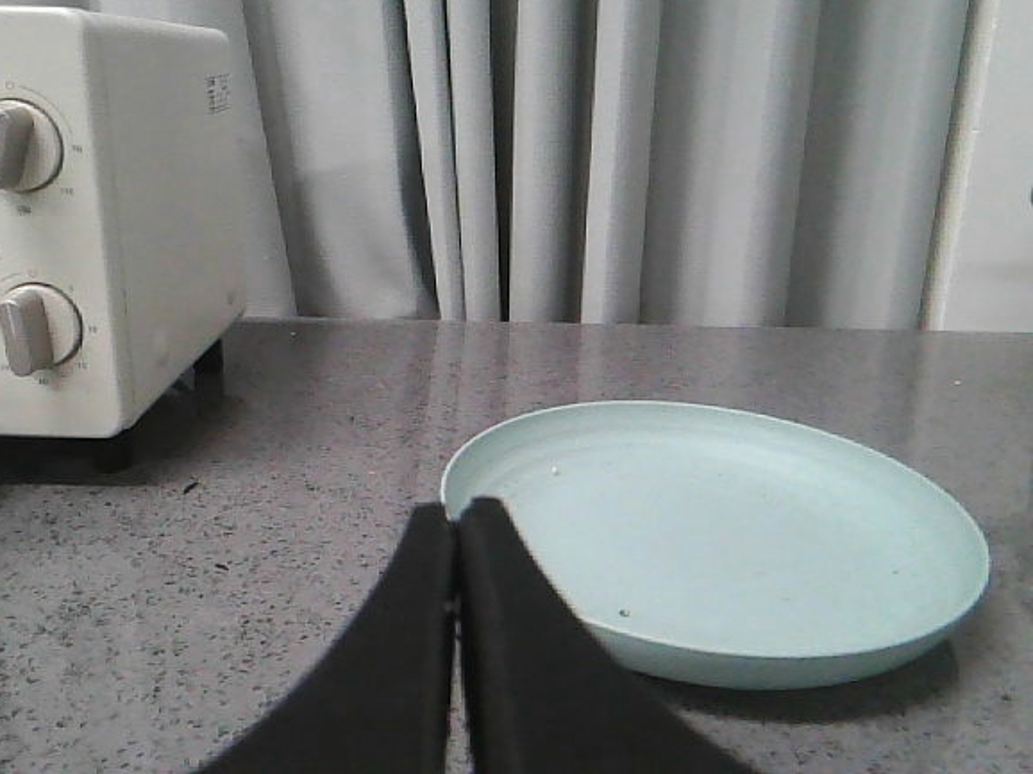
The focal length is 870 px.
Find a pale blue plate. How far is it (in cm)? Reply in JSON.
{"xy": [733, 549], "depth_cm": 34.7}
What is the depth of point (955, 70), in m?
0.638
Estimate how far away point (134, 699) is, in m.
0.266
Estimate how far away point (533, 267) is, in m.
0.683
